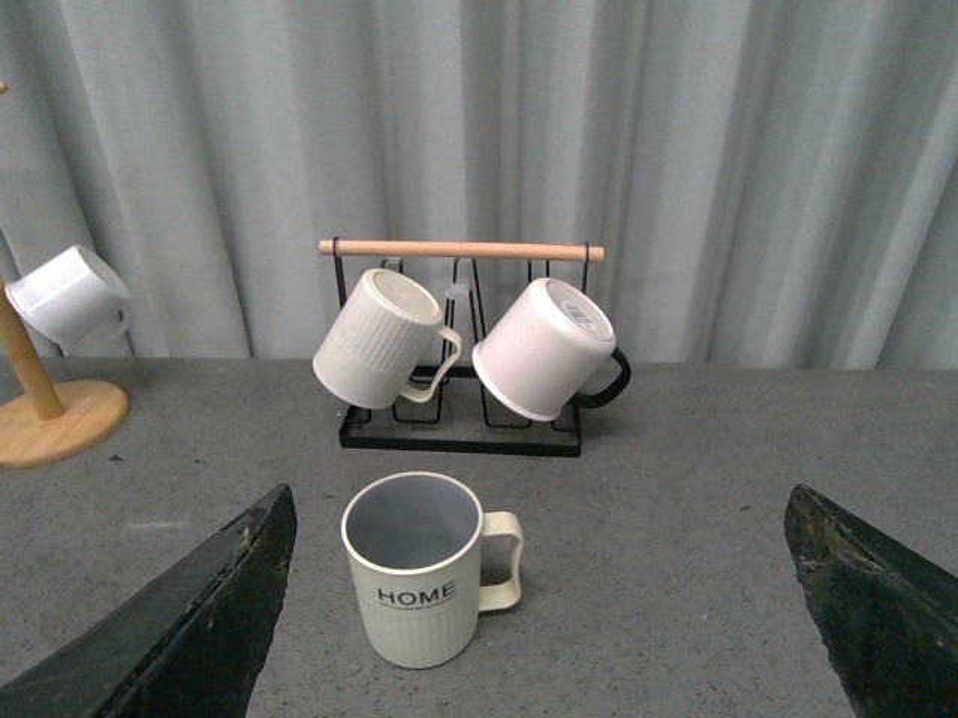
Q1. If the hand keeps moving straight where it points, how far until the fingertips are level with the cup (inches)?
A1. 5.8

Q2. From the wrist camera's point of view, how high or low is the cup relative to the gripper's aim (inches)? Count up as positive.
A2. -7.3

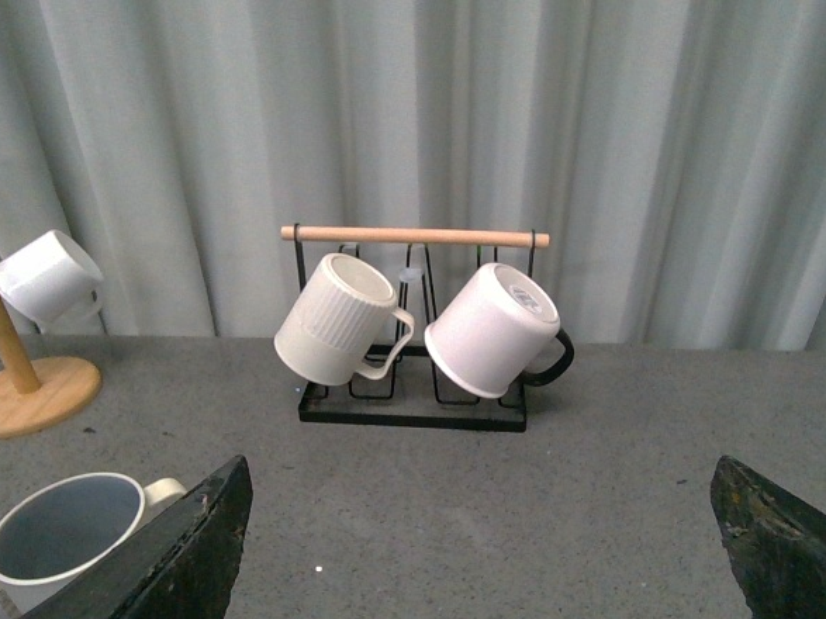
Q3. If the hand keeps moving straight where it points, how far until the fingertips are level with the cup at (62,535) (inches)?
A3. 6.7

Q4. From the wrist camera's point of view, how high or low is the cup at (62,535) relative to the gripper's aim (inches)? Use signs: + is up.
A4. -8.4

